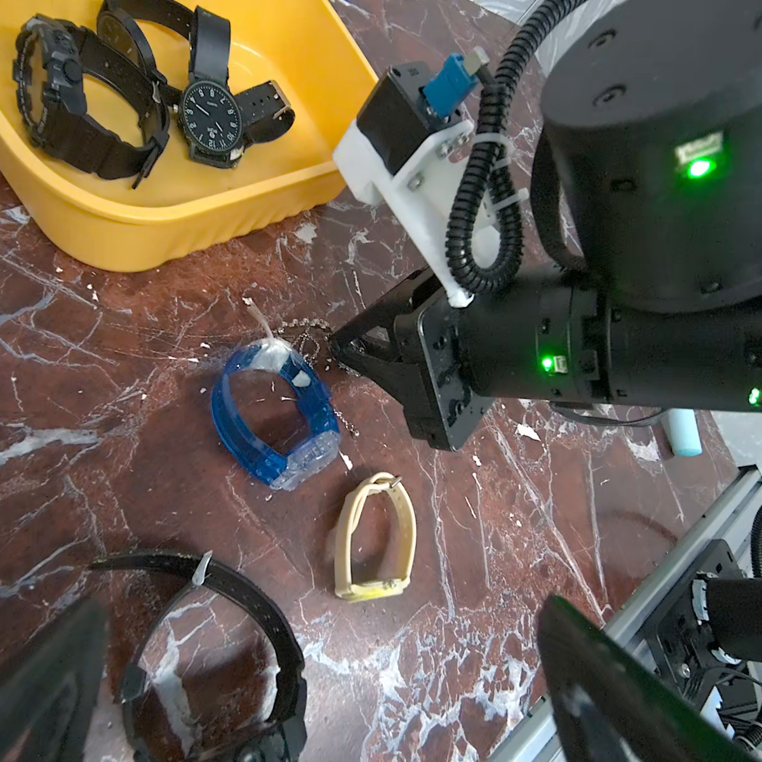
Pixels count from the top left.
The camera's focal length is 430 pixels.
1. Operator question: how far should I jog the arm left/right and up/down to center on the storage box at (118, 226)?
left 0.089 m, up 0.060 m
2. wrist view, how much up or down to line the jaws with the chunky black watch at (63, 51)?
up 0.125 m
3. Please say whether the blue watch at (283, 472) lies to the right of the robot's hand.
nope
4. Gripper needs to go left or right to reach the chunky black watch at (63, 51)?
left
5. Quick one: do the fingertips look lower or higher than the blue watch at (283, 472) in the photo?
lower
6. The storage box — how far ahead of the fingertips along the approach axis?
around 0.130 m
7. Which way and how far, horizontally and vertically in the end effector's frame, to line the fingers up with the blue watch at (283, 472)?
left 0.021 m, down 0.047 m
